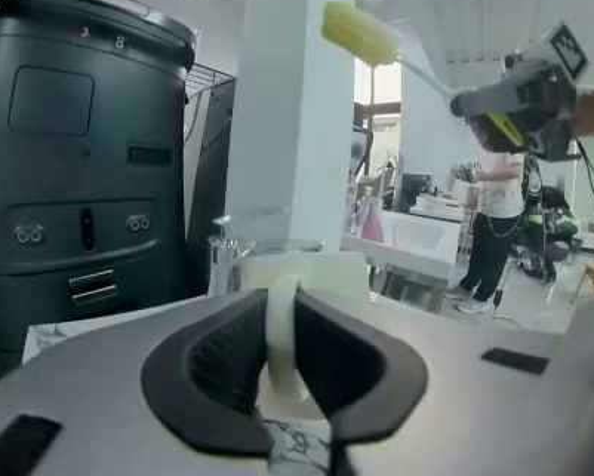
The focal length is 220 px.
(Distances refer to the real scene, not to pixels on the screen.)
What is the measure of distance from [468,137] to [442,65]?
1957 mm

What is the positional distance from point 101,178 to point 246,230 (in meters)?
0.333

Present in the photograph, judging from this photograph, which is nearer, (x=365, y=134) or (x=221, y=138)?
(x=221, y=138)

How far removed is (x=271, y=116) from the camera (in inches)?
15.60

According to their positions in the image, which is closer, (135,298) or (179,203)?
(135,298)

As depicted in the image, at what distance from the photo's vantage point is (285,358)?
0.102m

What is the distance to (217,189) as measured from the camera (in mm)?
760

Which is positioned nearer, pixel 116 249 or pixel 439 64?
pixel 116 249

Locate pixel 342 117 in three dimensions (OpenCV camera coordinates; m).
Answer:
(0.111, -0.270, 0.455)

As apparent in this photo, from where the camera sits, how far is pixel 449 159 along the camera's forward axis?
4.006 m

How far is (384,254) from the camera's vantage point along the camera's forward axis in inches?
25.98

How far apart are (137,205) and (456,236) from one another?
114.2 centimetres

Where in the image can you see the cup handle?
(282, 325)

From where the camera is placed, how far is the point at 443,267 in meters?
0.555

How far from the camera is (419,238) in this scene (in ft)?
3.538

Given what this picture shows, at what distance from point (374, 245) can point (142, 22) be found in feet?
2.702

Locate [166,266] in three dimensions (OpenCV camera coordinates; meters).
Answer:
(-0.340, 0.087, 0.541)

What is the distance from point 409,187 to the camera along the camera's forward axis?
14.838 feet
